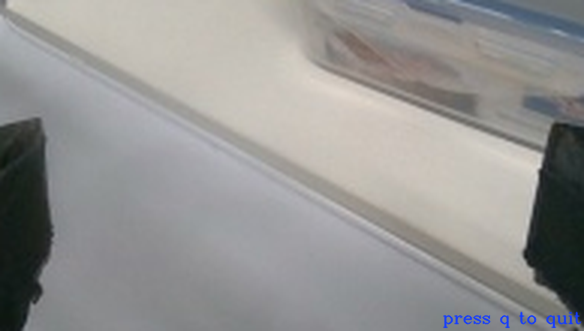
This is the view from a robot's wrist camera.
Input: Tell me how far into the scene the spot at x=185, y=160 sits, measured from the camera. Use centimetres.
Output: 23.0
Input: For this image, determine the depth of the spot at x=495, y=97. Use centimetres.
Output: 19.0
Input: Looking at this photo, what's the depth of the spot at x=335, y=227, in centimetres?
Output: 20.7
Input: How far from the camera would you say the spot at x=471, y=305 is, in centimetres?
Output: 18.8
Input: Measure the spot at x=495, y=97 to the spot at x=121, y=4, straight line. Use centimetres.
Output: 15.7
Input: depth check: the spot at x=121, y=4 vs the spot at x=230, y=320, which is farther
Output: spot at x=121, y=4
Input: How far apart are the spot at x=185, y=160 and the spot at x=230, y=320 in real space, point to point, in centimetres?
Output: 6.4
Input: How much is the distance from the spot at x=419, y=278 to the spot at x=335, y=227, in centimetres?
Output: 3.0
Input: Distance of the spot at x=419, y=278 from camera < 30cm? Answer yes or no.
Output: Yes
